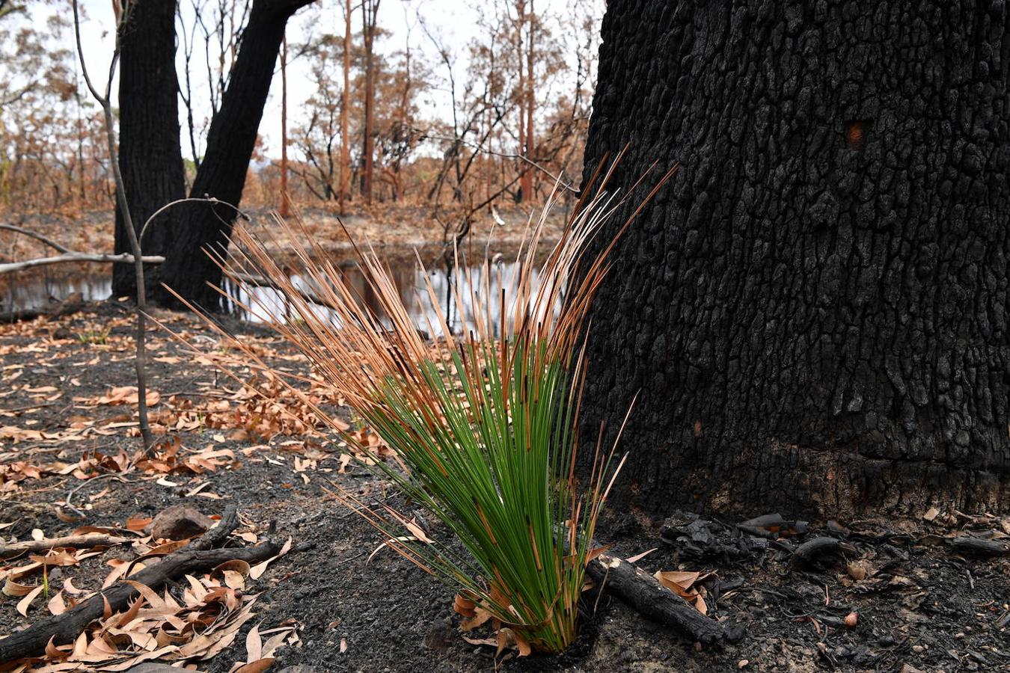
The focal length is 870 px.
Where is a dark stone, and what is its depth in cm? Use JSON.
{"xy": [179, 523], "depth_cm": 213.6}
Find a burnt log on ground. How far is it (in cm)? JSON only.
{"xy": [654, 600], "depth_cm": 153.1}
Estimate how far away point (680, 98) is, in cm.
174.4
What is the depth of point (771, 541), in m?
1.646
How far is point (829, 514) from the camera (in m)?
1.665
